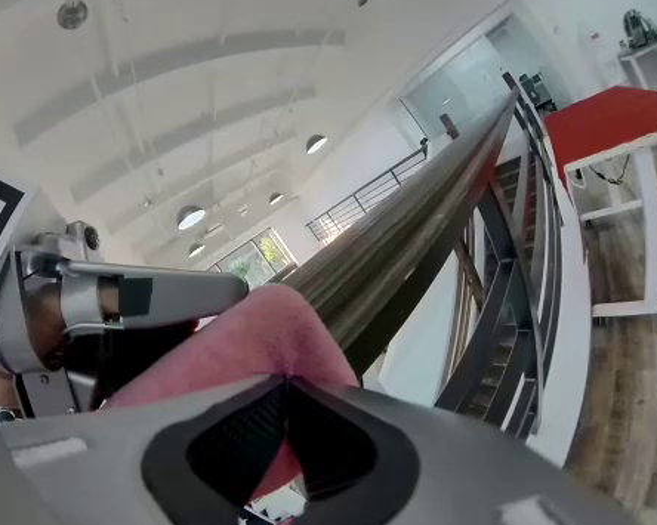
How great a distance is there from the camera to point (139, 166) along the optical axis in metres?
2.441

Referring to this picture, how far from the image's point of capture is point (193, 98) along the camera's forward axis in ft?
7.380

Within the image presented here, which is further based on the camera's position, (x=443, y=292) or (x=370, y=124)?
(x=370, y=124)

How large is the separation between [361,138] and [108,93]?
4.416m

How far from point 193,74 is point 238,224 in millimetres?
3753

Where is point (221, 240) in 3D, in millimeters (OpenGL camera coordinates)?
(-2661, 578, -5135)

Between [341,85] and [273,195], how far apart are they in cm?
325.0

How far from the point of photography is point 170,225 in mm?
4200

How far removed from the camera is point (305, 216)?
6.843 m

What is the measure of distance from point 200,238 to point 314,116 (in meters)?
3.991

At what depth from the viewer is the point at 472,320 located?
8.404 feet

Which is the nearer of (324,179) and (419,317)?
(419,317)

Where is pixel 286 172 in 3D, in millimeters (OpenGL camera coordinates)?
(-1081, 2457, -5732)

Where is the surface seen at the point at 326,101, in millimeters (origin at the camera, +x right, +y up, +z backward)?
(71, 3530, -4347)

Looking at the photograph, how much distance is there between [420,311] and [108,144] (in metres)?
4.086

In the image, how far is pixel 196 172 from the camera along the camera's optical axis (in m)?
3.599

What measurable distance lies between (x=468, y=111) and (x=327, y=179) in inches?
142.17

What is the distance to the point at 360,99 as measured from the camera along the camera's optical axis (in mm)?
3913

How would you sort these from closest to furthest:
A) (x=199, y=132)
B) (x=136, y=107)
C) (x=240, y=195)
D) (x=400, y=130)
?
(x=136, y=107) → (x=199, y=132) → (x=400, y=130) → (x=240, y=195)

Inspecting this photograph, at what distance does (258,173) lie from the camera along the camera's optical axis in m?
5.162

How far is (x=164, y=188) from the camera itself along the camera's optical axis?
3.277 m

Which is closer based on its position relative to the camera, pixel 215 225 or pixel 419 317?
pixel 419 317

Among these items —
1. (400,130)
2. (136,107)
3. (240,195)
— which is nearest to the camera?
(136,107)
